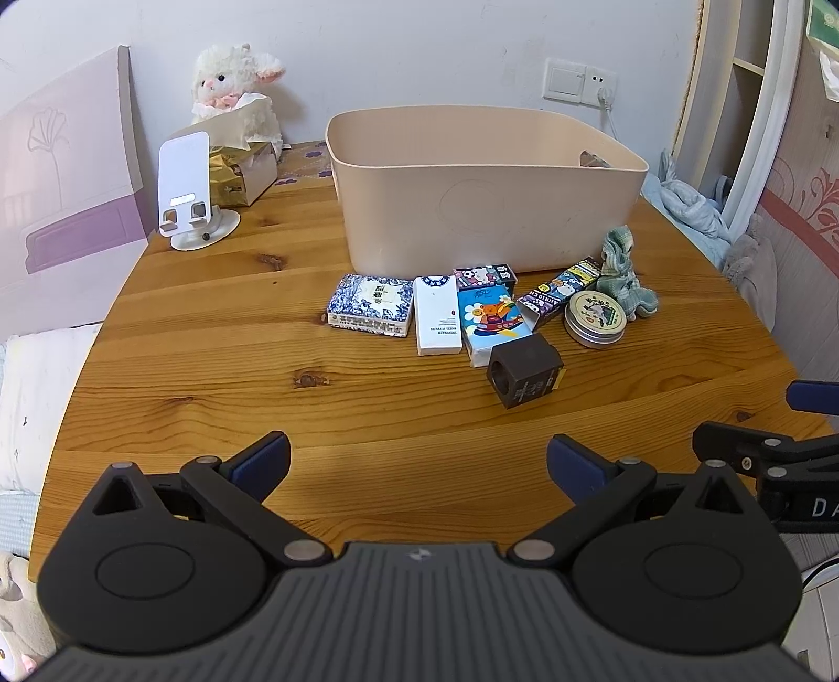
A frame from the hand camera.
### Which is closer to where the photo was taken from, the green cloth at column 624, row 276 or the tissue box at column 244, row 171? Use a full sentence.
When the green cloth at column 624, row 276 and the tissue box at column 244, row 171 are compared by distance to the camera, the closer is the green cloth.

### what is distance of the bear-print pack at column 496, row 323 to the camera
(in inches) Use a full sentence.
The range from the camera to the bear-print pack at column 496, row 323 is 11.1 in.

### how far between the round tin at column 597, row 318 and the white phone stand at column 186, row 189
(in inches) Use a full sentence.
Measured point to point, the round tin at column 597, row 318 and the white phone stand at column 186, row 189 are 16.8 in apart.

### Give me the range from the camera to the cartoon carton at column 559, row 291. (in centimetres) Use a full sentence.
The cartoon carton at column 559, row 291 lies at roughly 31.0 cm from the camera.

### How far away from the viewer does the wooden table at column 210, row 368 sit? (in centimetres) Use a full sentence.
The wooden table at column 210, row 368 sits 27.5 cm from the camera.

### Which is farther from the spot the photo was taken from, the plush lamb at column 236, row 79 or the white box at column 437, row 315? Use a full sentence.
Checking the plush lamb at column 236, row 79 against the white box at column 437, row 315, the farther from the camera turns out to be the plush lamb.

